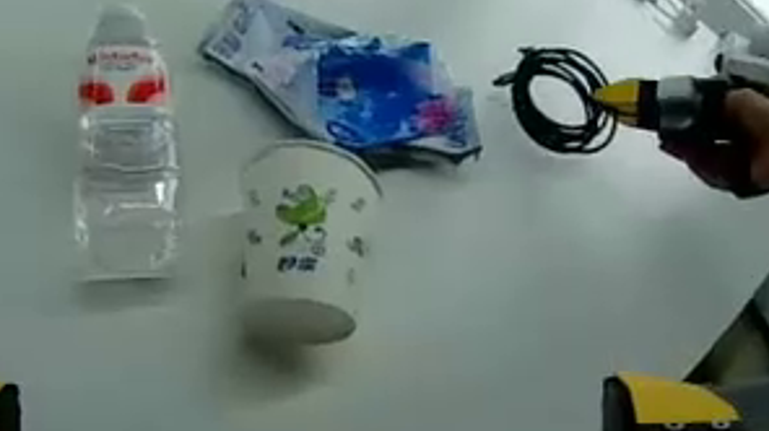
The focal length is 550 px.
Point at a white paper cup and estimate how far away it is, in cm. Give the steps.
Position in the image: (310, 193)
Edge pixels: (311, 144), (311, 344)
Size in the image = 344 − 144 = 200 px
Real size ≈ 9.4 cm
Depth = focal length × real size ÷ size in the image = 550 × 9.4 ÷ 200 = 25.9 cm
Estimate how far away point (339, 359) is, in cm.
25.8
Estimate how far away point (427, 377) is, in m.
0.267
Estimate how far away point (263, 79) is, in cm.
35.9
